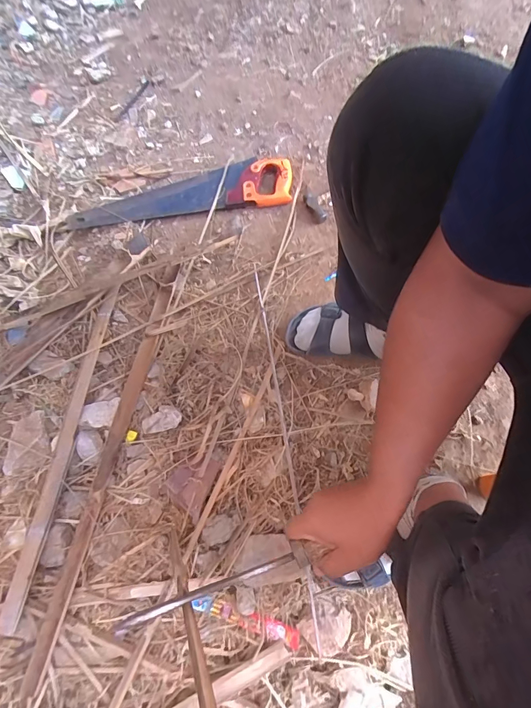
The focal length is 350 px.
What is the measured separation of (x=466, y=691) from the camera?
7.87 inches

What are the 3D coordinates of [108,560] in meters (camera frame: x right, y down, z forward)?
(-0.246, 0.323, 0.548)

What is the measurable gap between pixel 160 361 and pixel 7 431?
30.2 cm

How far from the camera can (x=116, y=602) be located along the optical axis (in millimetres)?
532

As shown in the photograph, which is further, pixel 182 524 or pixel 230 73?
pixel 230 73

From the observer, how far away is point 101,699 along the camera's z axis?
1.624 feet

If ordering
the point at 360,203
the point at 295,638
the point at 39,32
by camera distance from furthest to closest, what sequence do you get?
the point at 39,32
the point at 295,638
the point at 360,203

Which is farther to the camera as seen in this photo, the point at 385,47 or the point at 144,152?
the point at 385,47

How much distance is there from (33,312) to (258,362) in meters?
0.445

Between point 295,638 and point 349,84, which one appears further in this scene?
point 349,84

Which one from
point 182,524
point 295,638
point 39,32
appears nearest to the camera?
point 295,638

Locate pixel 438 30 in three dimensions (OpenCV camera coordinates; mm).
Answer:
(535, -1001, 1082)

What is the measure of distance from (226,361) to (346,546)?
398 mm

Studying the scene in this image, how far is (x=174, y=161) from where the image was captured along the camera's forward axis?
901 millimetres

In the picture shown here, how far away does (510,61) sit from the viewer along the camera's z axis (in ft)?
3.299

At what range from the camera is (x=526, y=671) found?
7.57 inches

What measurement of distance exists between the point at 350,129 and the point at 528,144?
154 mm

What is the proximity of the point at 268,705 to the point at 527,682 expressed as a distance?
0.466 metres

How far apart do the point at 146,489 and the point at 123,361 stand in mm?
256

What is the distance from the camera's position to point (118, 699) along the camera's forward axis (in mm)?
494

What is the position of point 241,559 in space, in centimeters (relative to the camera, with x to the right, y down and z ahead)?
(-3.7, 30.7, 52.4)

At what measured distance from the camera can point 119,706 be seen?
0.490 meters

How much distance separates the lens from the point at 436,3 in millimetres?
1134
